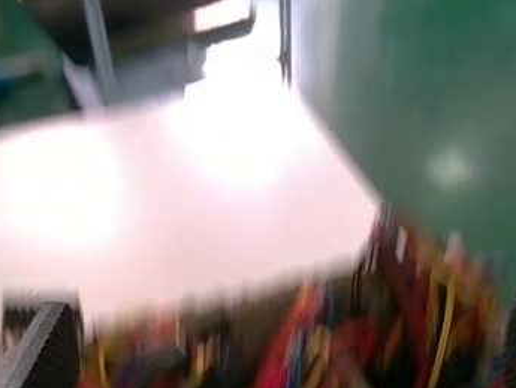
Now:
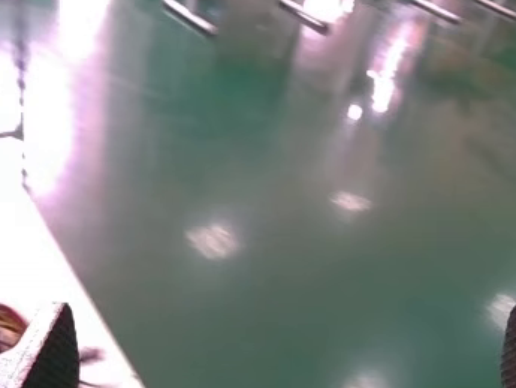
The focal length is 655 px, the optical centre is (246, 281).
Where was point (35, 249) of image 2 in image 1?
[332, 173]
